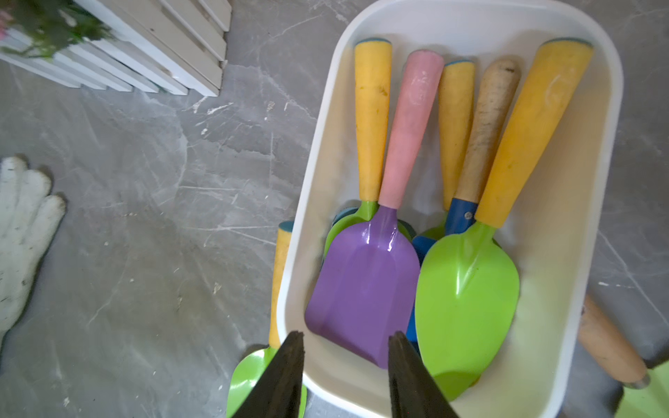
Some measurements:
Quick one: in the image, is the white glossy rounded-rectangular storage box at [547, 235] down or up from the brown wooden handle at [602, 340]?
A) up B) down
A
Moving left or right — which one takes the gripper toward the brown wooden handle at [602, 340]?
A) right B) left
A
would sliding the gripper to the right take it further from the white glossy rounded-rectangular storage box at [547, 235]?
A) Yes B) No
B
